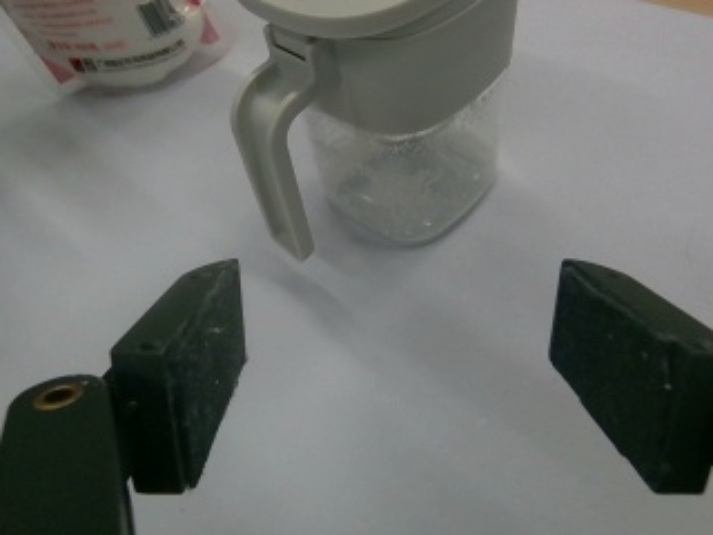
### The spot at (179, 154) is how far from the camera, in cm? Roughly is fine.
28 cm

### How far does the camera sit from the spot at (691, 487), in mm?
71 mm

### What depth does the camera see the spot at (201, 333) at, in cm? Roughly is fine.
8 cm

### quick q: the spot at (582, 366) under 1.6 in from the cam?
no

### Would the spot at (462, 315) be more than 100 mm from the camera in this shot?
yes

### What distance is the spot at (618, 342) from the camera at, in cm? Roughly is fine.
8 cm

